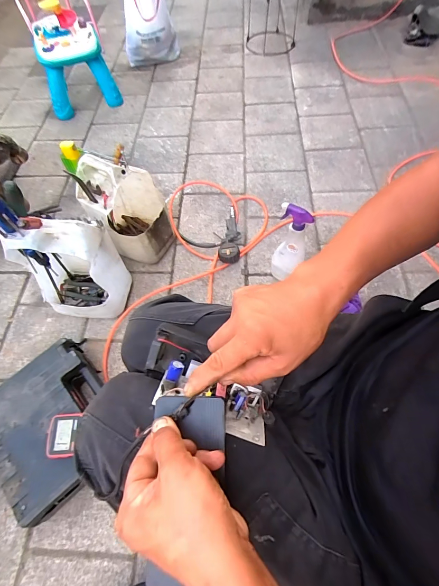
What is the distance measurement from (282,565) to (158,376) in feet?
0.788

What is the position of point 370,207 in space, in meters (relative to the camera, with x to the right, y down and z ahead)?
(0.175, -0.099, 0.358)

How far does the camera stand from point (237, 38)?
69.97 inches

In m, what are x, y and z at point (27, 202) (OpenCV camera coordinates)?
(-0.740, -0.346, 1.162)

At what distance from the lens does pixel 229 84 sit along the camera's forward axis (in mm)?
1562

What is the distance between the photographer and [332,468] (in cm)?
33.7

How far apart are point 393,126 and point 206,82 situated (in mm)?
926

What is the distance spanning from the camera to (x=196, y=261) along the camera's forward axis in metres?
1.044

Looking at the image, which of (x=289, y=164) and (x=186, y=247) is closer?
(x=186, y=247)

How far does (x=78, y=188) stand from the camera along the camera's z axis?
0.823 m

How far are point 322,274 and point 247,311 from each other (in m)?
0.092

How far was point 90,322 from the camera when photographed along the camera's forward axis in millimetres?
924

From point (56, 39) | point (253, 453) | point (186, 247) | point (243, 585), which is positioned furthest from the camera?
point (56, 39)

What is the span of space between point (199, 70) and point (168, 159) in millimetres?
683

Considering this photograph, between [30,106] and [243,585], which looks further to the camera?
[30,106]

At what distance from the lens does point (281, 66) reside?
5.651ft

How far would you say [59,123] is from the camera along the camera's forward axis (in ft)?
4.543

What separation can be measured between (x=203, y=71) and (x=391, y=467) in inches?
74.83

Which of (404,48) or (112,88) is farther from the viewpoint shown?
(404,48)

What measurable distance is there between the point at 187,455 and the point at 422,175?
38.0 cm

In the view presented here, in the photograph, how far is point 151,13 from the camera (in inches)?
54.90

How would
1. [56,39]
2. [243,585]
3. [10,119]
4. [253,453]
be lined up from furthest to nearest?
[10,119] > [56,39] > [253,453] > [243,585]

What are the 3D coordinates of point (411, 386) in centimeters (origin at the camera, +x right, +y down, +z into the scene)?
(16.0, 7.8, 25.5)
